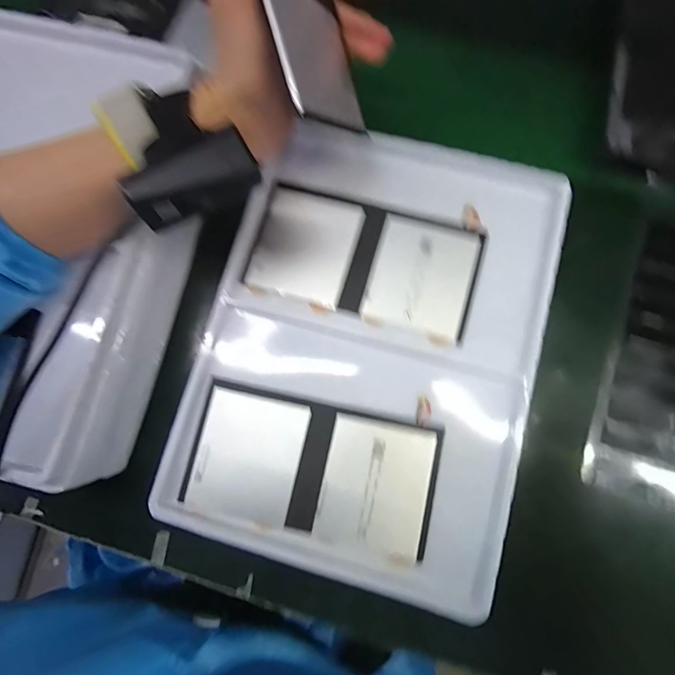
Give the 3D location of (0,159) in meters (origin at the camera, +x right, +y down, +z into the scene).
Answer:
(-0.191, -0.101, 0.220)

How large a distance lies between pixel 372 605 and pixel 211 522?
0.440ft

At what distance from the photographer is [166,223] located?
8.82 inches

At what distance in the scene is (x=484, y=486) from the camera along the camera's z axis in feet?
0.879

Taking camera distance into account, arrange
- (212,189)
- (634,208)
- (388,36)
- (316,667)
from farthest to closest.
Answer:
(634,208) > (316,667) > (388,36) > (212,189)

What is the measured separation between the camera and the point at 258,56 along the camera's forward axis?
0.710 feet

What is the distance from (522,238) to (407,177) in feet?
0.336

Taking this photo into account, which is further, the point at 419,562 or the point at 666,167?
the point at 666,167

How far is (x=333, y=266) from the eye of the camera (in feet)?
0.991

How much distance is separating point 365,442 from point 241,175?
0.193 m

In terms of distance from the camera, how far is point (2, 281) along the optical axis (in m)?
0.225

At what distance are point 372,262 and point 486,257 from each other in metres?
0.088

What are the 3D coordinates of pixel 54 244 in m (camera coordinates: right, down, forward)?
(-0.175, -0.058, 0.239)

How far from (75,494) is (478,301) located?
35.8cm

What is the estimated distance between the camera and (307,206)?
0.313m

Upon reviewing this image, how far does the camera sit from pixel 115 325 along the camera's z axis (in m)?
0.264

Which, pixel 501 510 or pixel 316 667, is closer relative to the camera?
pixel 501 510

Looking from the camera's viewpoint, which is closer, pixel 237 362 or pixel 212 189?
pixel 212 189

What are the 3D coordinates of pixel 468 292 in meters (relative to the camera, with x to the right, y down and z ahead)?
(0.100, -0.035, 0.295)

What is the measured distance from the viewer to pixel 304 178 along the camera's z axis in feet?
1.038

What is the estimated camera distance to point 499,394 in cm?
27.7

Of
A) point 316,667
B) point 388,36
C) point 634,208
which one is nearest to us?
point 388,36

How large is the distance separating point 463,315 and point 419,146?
0.146m
